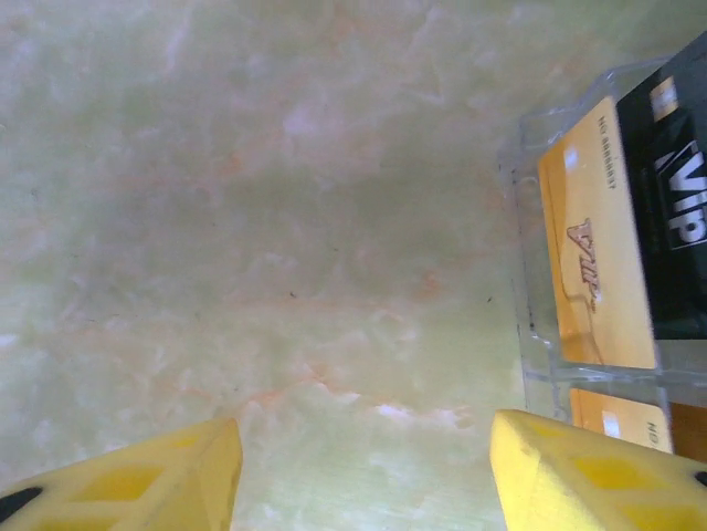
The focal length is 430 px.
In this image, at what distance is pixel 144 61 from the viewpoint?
0.834ft

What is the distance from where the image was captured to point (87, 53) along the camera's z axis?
0.874 ft

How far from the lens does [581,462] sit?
70mm

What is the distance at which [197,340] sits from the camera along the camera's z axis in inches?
8.61

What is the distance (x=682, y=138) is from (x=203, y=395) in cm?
21.8

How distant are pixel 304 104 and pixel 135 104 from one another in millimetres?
107

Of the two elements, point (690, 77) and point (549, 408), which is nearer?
point (690, 77)

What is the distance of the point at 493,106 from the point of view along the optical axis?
199mm

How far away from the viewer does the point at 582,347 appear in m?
0.158

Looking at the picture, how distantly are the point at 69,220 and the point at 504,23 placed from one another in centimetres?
26.0

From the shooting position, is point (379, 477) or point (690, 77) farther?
point (379, 477)

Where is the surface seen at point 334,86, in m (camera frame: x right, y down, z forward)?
(-0.012, -0.092, 0.221)

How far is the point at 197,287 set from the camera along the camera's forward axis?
0.732ft

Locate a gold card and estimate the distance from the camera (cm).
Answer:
[597, 266], 14.6 cm

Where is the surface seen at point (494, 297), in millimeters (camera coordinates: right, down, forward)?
(60, 13, 187)

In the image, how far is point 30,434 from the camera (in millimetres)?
235

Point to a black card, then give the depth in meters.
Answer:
[676, 188], 0.126 meters

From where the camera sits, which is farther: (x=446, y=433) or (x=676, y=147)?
(x=446, y=433)

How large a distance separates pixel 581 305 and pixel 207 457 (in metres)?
0.137
